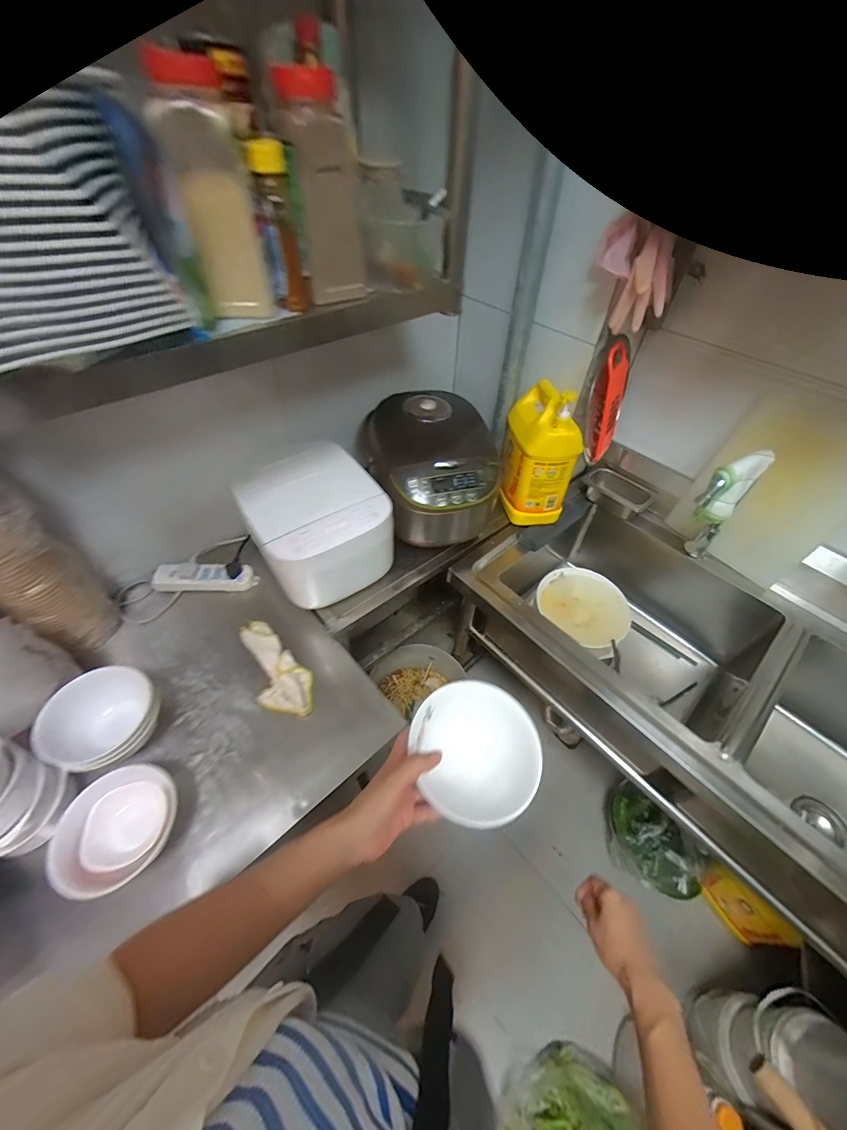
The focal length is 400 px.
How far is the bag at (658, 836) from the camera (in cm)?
108.8
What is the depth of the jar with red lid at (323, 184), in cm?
49.4
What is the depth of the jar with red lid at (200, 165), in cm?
43.0
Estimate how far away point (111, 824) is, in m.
0.52
